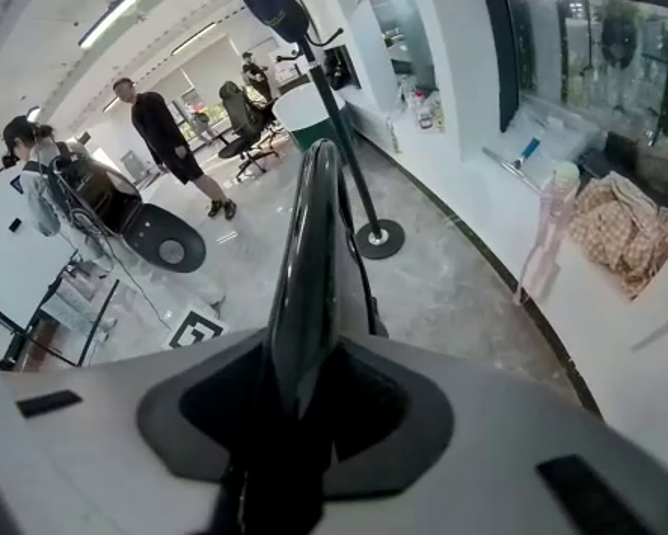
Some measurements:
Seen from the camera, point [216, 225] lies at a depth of 7.2 ft.
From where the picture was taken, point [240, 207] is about 7.4 ft away.
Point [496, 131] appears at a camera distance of 2.6 ft.
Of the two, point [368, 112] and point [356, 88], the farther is point [356, 88].
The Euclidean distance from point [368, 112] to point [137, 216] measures 5.9 ft.
